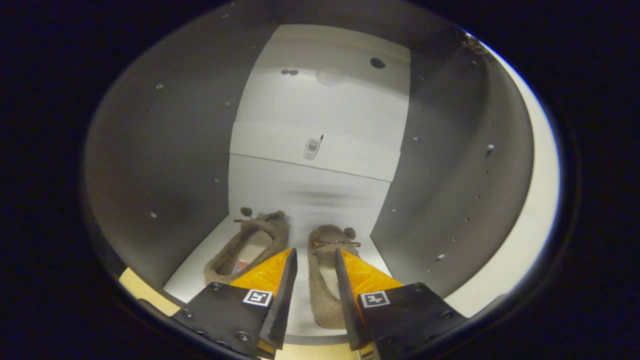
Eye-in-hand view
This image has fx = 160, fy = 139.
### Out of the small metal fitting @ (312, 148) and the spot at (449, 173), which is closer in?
The spot at (449, 173) is closer to the camera.

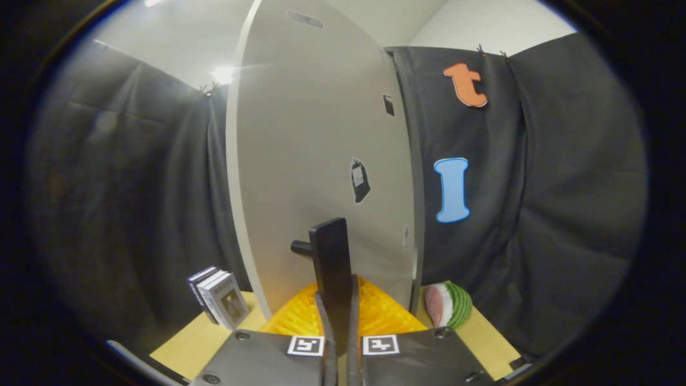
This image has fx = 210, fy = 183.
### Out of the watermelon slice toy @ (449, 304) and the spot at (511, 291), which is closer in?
The watermelon slice toy @ (449, 304) is closer to the camera.

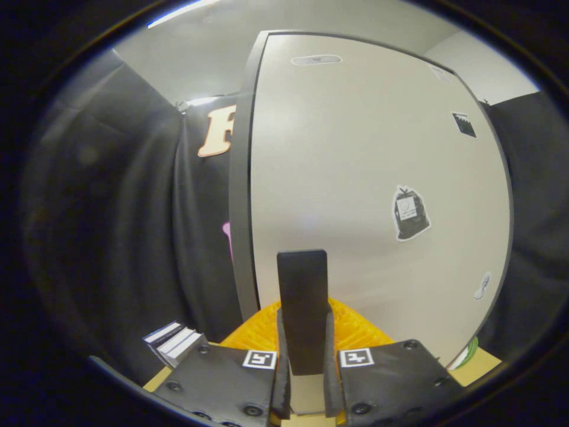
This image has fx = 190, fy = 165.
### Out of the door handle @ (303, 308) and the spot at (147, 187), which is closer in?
The door handle @ (303, 308) is closer to the camera.

